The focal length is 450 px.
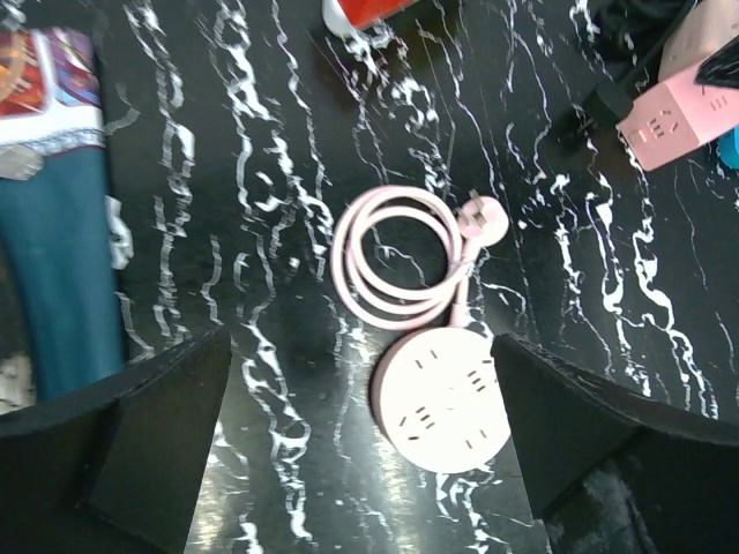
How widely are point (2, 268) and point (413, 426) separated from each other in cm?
28.1

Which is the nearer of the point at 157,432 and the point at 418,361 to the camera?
the point at 157,432

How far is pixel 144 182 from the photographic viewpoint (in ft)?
1.064

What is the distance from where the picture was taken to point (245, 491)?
30.9 centimetres

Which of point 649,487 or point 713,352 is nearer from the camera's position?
point 649,487

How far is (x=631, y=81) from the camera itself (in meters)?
0.412

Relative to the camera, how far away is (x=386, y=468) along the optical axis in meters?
0.328

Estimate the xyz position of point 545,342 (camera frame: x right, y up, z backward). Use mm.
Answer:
(141, -49, -363)

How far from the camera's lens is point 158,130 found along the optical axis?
33.1 centimetres

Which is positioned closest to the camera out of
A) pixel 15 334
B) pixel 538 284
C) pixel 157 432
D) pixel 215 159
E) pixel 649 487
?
pixel 649 487

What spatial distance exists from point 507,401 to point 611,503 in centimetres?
5.7

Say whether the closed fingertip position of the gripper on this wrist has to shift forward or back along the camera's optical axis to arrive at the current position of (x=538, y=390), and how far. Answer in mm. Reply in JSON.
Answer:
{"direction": "back", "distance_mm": 34}

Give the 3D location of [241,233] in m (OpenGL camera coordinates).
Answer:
(-0.095, 0.035, -0.332)

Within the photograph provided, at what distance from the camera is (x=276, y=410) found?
320 mm

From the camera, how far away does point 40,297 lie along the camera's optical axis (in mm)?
297

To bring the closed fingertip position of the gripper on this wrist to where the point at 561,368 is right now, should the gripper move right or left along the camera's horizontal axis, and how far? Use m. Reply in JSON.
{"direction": "right", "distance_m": 0.049}

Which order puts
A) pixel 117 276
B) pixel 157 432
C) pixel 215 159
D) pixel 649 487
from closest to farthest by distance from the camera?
pixel 649 487, pixel 157 432, pixel 117 276, pixel 215 159

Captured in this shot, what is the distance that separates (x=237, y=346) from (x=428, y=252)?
6.33 inches

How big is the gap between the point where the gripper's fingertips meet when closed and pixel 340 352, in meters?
0.188

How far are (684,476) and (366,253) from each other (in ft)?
0.955

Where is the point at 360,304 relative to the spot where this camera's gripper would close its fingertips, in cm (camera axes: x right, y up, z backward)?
(-0.6, 0.2, -19.0)

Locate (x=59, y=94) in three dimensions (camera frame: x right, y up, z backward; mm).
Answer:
(-218, 131, -312)

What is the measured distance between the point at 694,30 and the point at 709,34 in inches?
0.69

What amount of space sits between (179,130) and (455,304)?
244 millimetres

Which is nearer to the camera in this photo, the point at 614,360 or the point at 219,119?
the point at 219,119

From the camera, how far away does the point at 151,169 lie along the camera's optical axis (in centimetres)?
32.7

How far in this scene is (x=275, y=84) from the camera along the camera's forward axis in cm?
35.1
